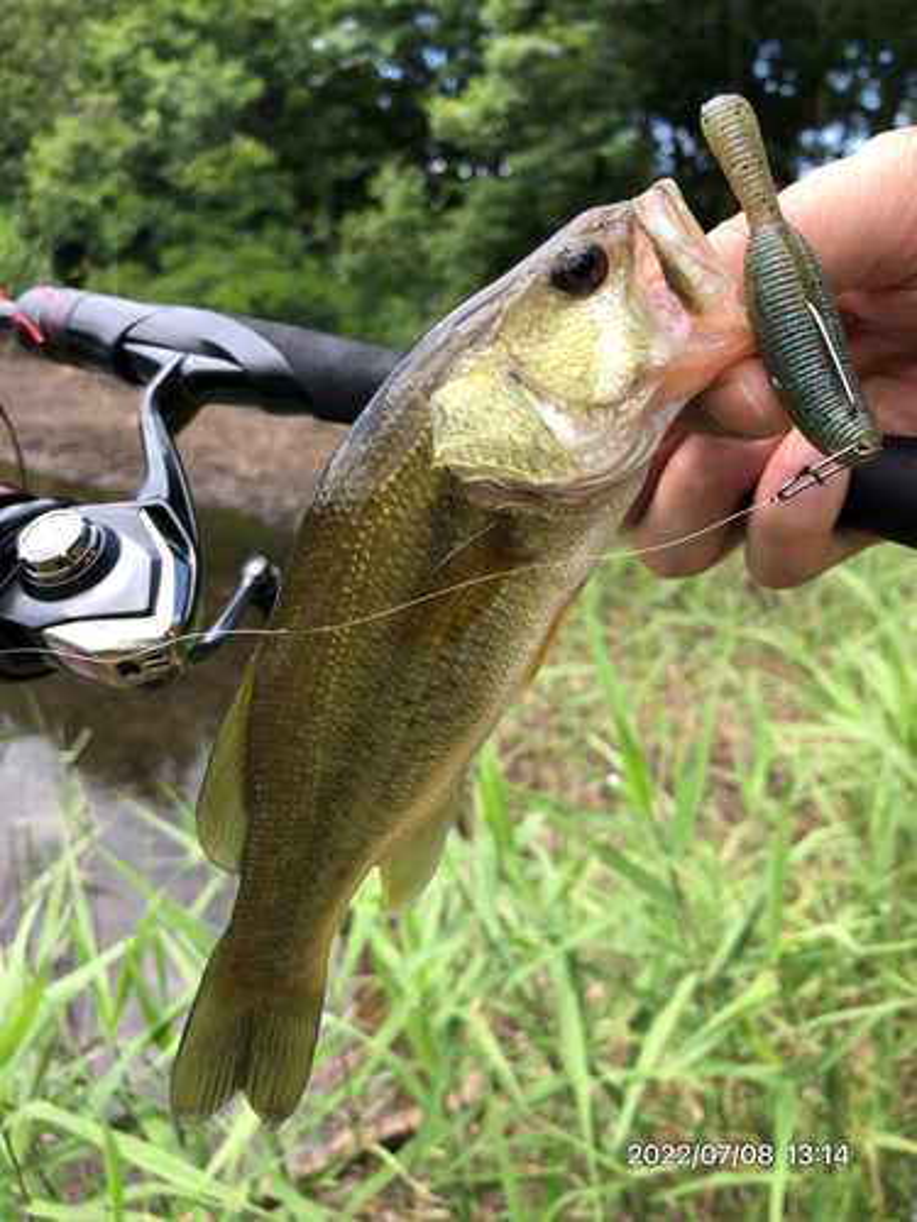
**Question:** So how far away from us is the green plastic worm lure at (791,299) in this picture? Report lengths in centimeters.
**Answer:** 24.3

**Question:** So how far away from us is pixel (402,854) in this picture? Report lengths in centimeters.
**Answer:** 30.3

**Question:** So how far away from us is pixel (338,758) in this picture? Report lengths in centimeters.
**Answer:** 28.6

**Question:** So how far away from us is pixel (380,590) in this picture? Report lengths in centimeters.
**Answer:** 27.2

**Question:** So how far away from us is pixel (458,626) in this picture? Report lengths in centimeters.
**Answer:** 27.6

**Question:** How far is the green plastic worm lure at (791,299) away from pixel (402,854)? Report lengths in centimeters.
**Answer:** 17.1

